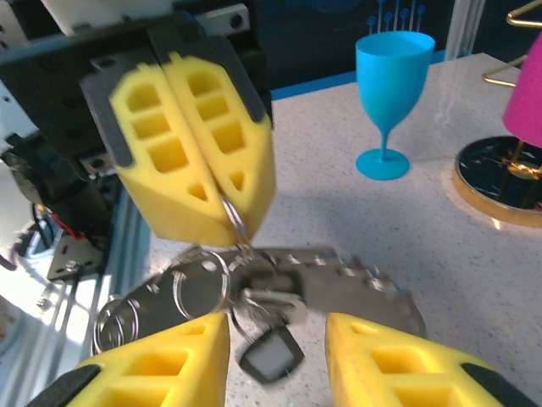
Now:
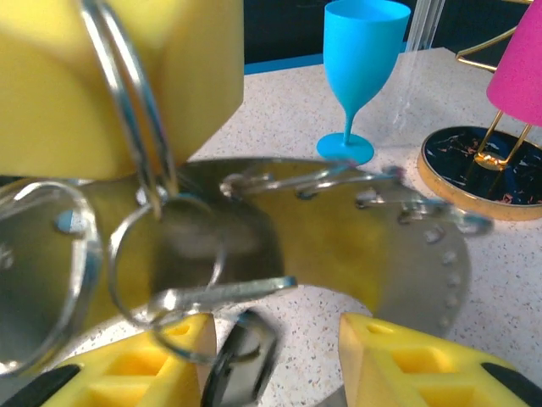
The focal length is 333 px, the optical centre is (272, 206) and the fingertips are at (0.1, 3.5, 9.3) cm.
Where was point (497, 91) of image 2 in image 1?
[510, 119]
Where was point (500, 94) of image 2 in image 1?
[513, 122]
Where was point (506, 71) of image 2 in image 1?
[517, 103]
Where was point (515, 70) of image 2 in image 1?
[523, 103]
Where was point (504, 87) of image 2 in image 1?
[515, 116]
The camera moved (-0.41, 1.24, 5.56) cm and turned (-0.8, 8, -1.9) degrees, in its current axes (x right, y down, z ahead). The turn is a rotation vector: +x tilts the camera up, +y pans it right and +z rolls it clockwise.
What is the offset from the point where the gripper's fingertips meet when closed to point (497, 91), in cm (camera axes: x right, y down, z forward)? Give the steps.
In image 1: (510, 119)
Lens distortion: small
With the camera's turn undone = (510, 119) rotated by (0.8, -8, 1.9) degrees = (449, 128)
Shift in x = 449 - 497 = -48 px
Pixels from centre = 449 - 272 = 177 px
Depth = (focal length * move right - pixels from centre * move ahead) / shift = (333 * (-0.41) - 177 * 5.56) / (-48) = (-136.53 - 984.12) / (-48) = -1120.65 / (-48) = 23.3 cm
Right of the camera ≈ 16.0 cm
Down from the camera ≈ -8.2 cm
From the fingertips = (right, down, depth) - fingertips = (16.0, -8.2, 23.3) - (0.1, 3.5, 9.3) = (15.9, -11.7, 14.0) cm
Would the fingertips close on that exact spot? no
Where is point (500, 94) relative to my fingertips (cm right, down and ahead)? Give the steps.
In image 1: (513, 122)
Lens distortion: small
With the camera's turn undone = (513, 122) rotated by (0.8, -8, 1.9) degrees = (451, 131)
Shift in x = 451 - 500 = -49 px
Pixels from centre = 451 - 272 = 179 px
Depth = (focal length * move right - pixels from centre * move ahead) / shift = (333 * (-0.41) - 179 * 5.56) / (-49) = (-136.53 - 995.24) / (-49) = -1131.77 / (-49) = 23.1 cm
Right of the camera ≈ 16.1 cm
Down from the camera ≈ -7.9 cm
From the fingertips = (right, down, depth) - fingertips = (16.1, -7.9, 23.1) - (0.1, 3.5, 9.3) = (16.0, -11.4, 13.8) cm
Would the fingertips close on that exact spot? no
